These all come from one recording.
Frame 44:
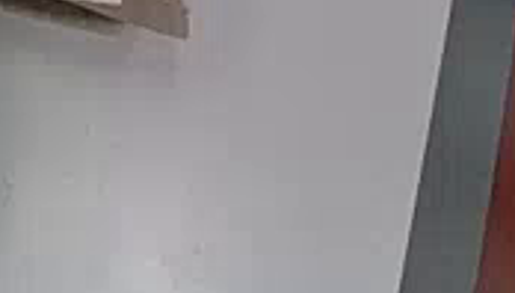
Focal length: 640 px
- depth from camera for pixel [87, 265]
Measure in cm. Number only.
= 27.1
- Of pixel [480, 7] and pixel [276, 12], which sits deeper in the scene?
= pixel [480, 7]
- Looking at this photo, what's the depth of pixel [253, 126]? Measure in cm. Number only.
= 32.3
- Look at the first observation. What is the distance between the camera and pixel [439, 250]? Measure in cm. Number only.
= 190.2
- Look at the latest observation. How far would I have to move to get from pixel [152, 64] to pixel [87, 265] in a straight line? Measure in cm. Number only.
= 9.1
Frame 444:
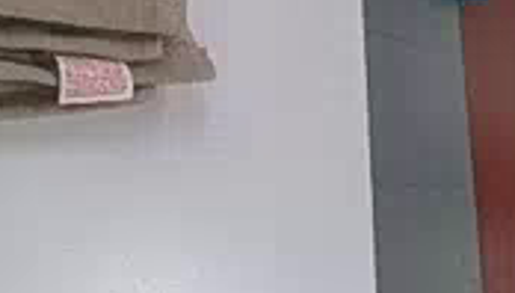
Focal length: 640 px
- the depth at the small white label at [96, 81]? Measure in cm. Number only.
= 22.8
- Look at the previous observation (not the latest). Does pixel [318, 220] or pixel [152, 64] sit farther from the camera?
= pixel [318, 220]
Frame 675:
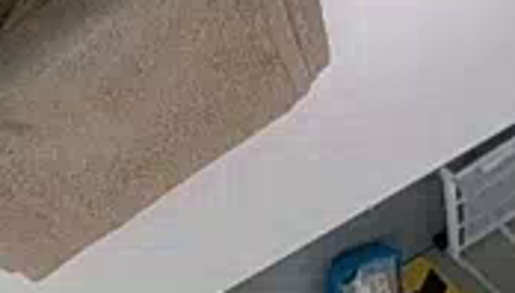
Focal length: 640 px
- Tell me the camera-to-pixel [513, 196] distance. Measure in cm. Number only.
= 215.8
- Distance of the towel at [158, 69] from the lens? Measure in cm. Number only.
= 22.1
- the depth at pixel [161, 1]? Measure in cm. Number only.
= 19.4
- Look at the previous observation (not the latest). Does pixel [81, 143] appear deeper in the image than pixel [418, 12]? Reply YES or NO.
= NO.
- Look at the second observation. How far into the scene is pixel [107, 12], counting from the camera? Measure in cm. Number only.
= 22.9
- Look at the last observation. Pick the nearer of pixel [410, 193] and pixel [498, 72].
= pixel [498, 72]
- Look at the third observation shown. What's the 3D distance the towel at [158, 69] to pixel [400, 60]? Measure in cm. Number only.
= 22.8
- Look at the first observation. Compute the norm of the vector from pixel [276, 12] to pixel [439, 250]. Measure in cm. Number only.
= 169.2
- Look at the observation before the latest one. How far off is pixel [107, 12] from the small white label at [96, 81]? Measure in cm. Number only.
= 2.5
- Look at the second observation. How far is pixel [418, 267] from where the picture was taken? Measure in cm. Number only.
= 177.7
